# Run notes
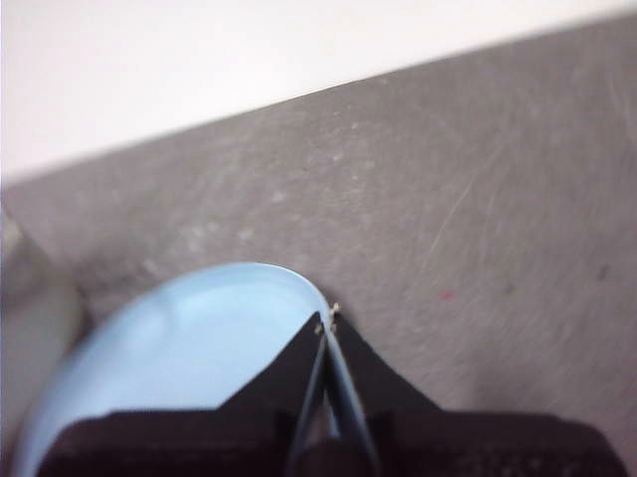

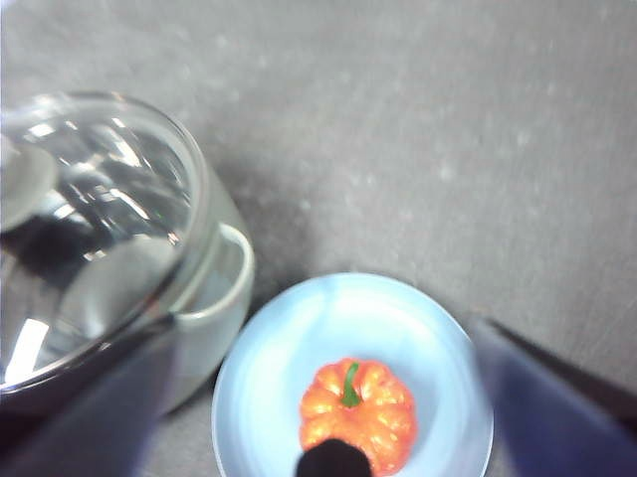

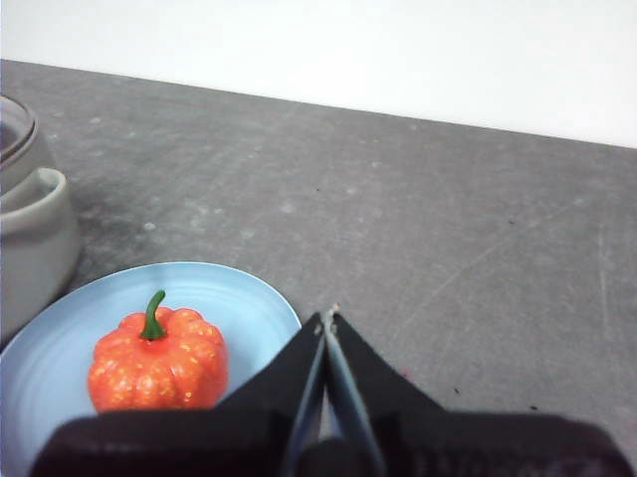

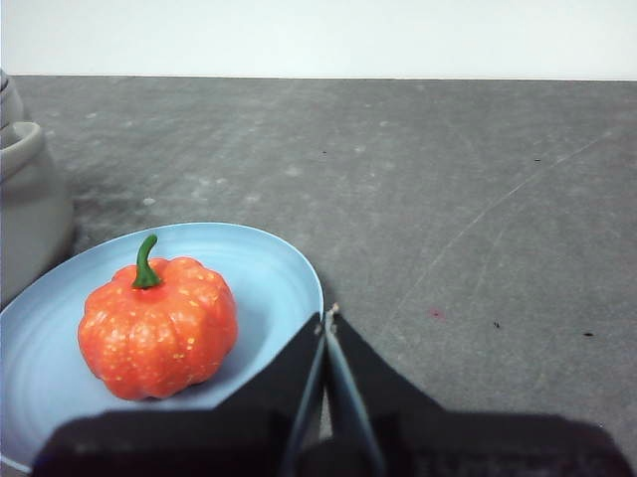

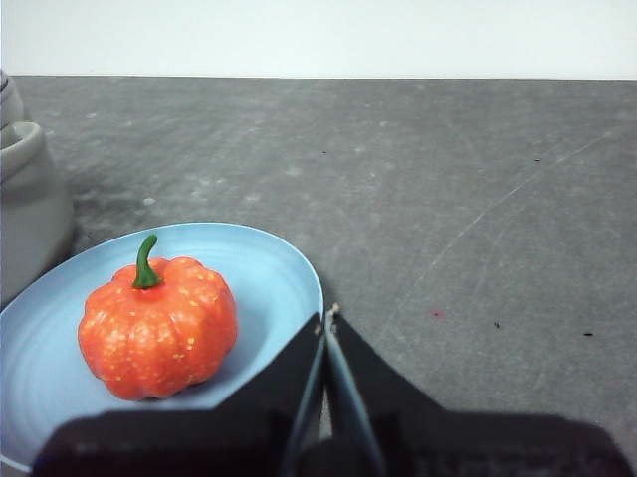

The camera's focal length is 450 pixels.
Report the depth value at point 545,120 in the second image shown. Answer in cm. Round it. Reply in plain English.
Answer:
The scene depth at point 545,120 in the second image shown is 47 centimeters.
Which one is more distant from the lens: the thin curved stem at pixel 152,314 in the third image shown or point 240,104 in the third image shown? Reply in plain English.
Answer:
Of the two, the thin curved stem at pixel 152,314 in the third image shown and point 240,104 in the third image shown, the farther is point 240,104 in the third image shown.
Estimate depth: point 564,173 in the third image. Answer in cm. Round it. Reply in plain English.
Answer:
Point 564,173 in the third image has a depth from the camera of 61 centimeters.
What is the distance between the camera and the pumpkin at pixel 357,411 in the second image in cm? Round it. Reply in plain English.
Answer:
The estimated depth of the pumpkin at pixel 357,411 in the second image from the camera is 29 centimeters.
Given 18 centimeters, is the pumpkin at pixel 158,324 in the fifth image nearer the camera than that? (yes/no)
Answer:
No.
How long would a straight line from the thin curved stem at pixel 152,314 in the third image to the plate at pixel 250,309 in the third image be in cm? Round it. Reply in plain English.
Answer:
Measured point to point, the thin curved stem at pixel 152,314 in the third image and the plate at pixel 250,309 in the third image are 10 centimeters apart.
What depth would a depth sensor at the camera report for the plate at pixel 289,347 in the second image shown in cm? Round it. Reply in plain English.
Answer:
Looking through the camera, the plate at pixel 289,347 in the second image shown is about 37 centimeters away.
